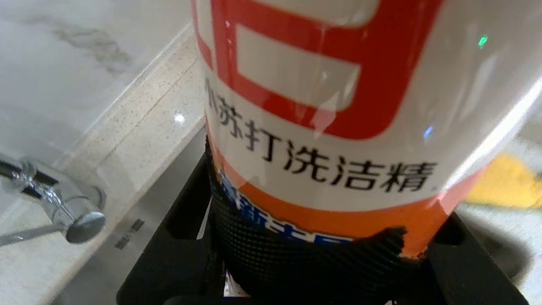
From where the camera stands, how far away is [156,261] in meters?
0.08

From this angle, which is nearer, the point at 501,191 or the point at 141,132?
the point at 501,191

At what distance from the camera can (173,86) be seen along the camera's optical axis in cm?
54.7

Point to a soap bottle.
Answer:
(334,94)

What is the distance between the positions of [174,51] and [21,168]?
0.905 feet

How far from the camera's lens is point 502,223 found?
32.9 cm

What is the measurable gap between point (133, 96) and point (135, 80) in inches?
0.95

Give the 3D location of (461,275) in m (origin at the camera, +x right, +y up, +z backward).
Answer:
(0.044, -0.028, -0.078)

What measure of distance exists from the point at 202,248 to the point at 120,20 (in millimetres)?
453

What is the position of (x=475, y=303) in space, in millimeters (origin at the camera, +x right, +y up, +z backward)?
(44, -33, -72)

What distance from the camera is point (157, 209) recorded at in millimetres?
489

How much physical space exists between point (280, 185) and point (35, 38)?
1.452 feet

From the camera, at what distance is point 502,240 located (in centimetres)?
32.3

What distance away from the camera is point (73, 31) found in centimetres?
41.2

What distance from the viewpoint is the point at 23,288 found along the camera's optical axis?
458 millimetres

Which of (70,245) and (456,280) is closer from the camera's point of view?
(456,280)

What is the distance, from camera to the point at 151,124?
1.730 feet

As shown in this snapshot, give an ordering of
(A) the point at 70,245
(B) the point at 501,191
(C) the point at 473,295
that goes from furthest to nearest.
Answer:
1. (A) the point at 70,245
2. (B) the point at 501,191
3. (C) the point at 473,295
